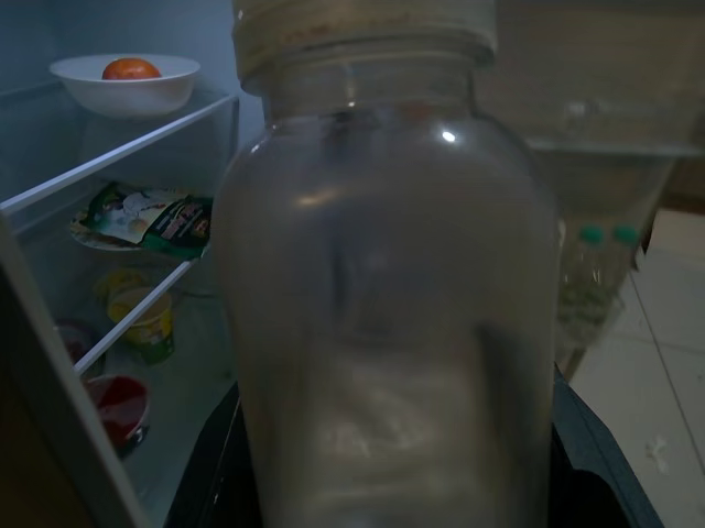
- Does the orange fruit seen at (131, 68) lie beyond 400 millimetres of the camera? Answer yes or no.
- Yes.
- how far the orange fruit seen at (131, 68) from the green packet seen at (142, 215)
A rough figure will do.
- 176 millimetres.
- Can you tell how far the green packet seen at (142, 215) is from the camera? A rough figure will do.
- 575 millimetres.
